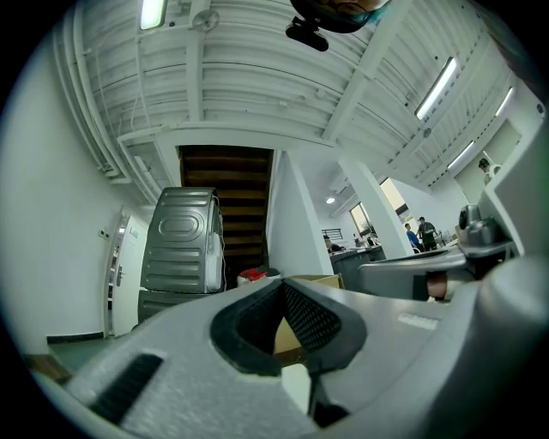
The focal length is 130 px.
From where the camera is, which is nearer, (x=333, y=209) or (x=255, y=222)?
(x=255, y=222)

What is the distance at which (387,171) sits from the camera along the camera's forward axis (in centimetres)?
211.2

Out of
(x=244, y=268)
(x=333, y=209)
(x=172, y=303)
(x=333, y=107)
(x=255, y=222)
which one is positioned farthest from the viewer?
(x=333, y=209)

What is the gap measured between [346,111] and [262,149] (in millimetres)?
1222

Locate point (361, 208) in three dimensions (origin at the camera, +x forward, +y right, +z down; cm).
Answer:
(647.2, 464.4, -43.0)

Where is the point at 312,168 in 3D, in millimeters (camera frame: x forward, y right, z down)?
(4096, 1149, -1612)

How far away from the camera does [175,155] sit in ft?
4.092

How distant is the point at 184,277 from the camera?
25.90 inches

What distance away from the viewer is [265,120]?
1.359 m

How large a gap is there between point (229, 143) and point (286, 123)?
0.763m

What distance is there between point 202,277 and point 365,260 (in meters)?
1.413

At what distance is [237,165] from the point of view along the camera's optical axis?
166.3cm

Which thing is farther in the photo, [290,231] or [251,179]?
[251,179]

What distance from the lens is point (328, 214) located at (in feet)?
22.135

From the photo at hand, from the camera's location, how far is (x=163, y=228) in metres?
0.748

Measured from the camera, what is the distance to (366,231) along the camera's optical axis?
6.148 metres

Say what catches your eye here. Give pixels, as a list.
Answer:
- strip-lit corrugated white ceiling (256, 77)

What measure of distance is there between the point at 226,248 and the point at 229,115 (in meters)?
2.154
